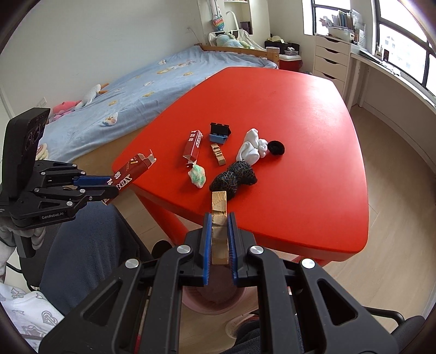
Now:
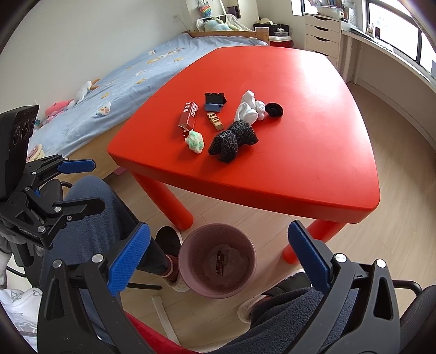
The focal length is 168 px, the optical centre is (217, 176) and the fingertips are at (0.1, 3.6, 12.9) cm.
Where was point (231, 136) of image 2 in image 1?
[232, 178]
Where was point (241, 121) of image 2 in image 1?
[243, 162]
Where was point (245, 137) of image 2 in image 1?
[245, 178]
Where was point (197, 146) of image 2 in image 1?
[199, 181]
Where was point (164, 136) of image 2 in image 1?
[168, 162]
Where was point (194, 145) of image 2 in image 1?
[197, 179]
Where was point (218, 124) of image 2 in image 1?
[220, 158]
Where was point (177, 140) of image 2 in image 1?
[181, 170]
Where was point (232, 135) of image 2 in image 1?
[232, 177]
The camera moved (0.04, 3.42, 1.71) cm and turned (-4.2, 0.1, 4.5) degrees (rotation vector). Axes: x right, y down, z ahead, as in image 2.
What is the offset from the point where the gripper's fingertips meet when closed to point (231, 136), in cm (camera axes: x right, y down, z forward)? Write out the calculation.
Match in image 1: (232, 178)
Lens distortion: small
Without the rotation = (232, 178) rotated by (4.2, -0.1, -4.5) degrees = (231, 165)
Disparity in y = 165 - 136 = 29 px
Pixels from centre = 165 - 176 = -11 px
Depth = (focal length · move down - pixels from centre · move ahead) / disparity = (168 · 3.42 - (-11) · 1.71) / 29 = (574.56 - (-18.81)) / 29 = 593.37 / 29 = 20.5 cm
Right of the camera ≈ 1.8 cm
Down from the camera ≈ -5.1 cm
Offset = (right, down, depth) - fingertips = (1.8, -5.1, 20.5) - (0.1, 3.6, 12.9) = (1.7, -8.7, 7.6) cm
Between the fingers? no
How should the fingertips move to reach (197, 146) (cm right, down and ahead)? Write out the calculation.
Match in image 1: (199, 181)
Lens distortion: small
Without the rotation = (199, 181) rotated by (4.2, -0.1, -4.5) degrees = (199, 170)
Disparity in y = 170 - 146 = 24 px
Pixels from centre = 170 - 176 = -6 px
Depth = (focal length · move down - pixels from centre · move ahead) / disparity = (168 · 3.42 - (-6) · 1.71) / 24 = (574.56 - (-10.26)) / 24 = 584.82 / 24 = 24.4 cm
Right of the camera = (x - centre x) · depth / focal length = (197 - 217) · 24.4 / 168 = -2.9 cm
Down from the camera = (y - centre y) · depth / focal length = (146 - 176) · 24.4 / 168 = -4.4 cm
Offset = (right, down, depth) - fingertips = (-2.9, -4.4, 24.4) - (0.1, 3.6, 12.9) = (-3.0, -8.0, 11.5) cm
Between the fingers? no
